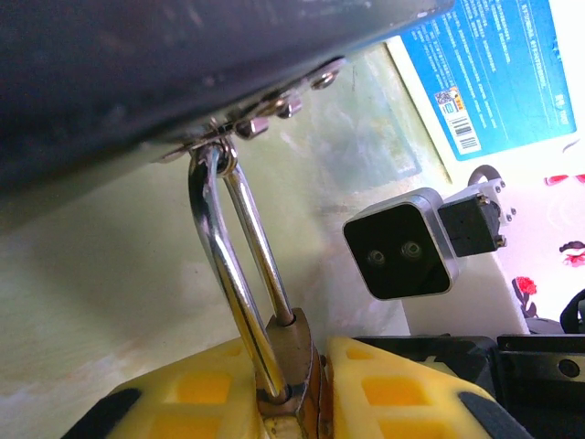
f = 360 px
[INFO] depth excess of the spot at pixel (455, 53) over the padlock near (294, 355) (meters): 0.222
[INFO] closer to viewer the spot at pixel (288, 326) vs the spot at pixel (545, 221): spot at pixel (288, 326)
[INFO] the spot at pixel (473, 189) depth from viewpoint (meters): 0.159
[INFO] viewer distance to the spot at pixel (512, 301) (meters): 0.149
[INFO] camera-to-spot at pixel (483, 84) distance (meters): 0.308
